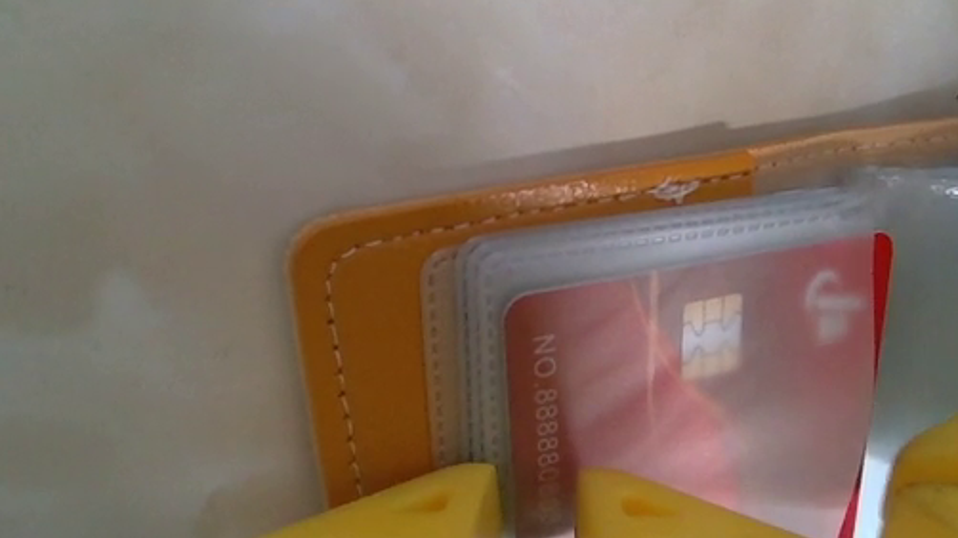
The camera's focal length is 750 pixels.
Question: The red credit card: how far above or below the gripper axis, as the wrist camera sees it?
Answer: Estimate: 1.1 centimeters up.

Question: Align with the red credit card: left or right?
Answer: Should be right.

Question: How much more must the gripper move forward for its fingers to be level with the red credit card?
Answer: Looks like 1.0 centimeters.

